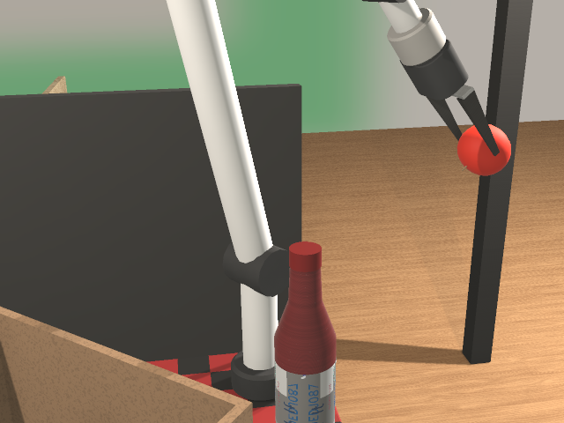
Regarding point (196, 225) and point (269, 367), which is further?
point (196, 225)

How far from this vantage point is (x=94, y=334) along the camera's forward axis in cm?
96.6

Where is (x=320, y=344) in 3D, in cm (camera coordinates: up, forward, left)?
(-12.3, 61.3, -3.5)

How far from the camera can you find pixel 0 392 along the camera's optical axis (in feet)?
2.147

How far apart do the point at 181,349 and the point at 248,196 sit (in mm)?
411

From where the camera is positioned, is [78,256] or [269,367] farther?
[78,256]

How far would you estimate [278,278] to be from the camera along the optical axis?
0.724 meters

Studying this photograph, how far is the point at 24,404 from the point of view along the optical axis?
0.651 metres

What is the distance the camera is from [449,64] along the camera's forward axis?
91.3cm

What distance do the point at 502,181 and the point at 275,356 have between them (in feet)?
4.873

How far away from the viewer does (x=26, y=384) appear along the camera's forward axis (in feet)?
2.091

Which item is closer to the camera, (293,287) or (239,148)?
(293,287)

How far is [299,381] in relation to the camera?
62.1 cm

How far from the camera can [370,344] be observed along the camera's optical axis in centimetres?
229.4

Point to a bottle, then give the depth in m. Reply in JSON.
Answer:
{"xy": [305, 345], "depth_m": 0.610}

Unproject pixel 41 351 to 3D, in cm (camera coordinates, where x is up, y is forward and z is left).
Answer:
(-12.8, 60.5, 21.9)

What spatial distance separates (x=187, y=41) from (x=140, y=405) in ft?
1.040

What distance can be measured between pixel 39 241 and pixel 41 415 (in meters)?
0.322
